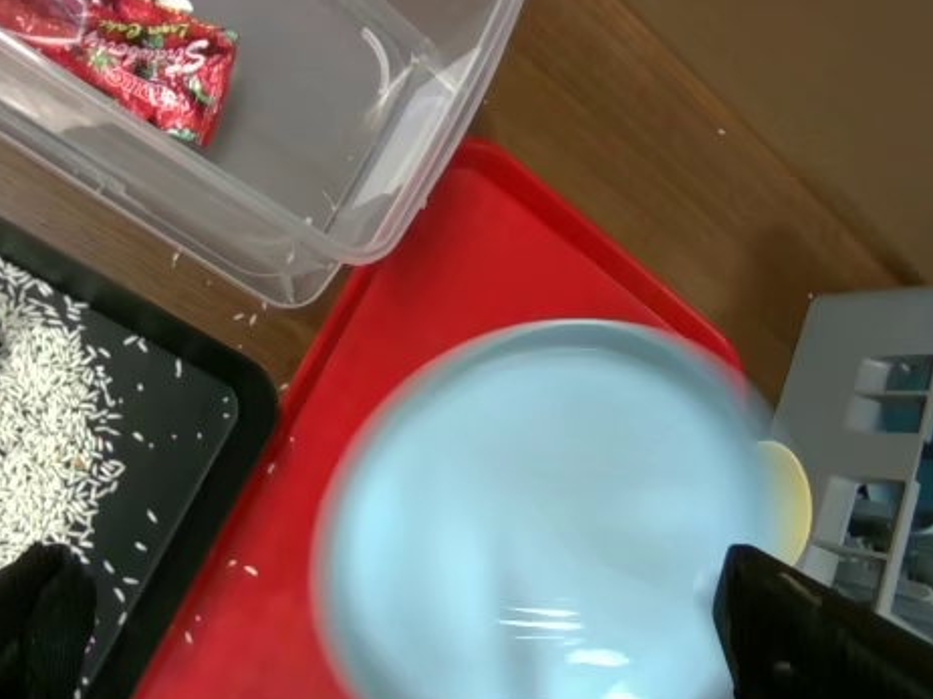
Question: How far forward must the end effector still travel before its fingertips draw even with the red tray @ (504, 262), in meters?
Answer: 0.316

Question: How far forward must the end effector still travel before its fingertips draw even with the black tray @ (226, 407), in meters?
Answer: 0.208

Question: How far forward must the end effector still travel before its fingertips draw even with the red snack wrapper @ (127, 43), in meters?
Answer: 0.251

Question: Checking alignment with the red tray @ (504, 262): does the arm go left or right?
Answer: right

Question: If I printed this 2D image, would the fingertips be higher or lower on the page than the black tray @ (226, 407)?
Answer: lower

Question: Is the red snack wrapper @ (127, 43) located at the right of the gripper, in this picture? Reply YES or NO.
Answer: NO

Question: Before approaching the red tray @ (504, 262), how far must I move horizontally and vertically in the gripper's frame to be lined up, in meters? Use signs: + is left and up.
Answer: [-0.062, -0.058]

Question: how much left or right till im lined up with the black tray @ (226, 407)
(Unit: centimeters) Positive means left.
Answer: 8.8

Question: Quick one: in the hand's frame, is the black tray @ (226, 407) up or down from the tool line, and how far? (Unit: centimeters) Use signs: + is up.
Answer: -9.8

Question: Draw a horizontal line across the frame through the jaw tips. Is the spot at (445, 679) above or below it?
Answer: below

